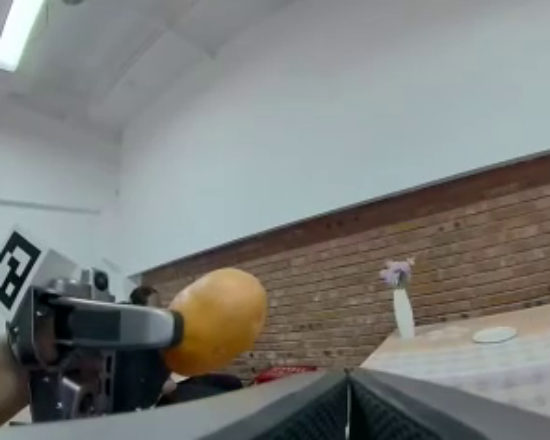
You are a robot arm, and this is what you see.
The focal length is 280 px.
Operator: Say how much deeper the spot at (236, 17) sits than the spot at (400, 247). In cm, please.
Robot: 70 cm
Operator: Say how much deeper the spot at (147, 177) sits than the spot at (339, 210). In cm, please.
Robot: 132 cm
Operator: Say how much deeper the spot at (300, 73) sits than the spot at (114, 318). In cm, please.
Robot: 161 cm
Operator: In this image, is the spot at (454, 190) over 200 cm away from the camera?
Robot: no
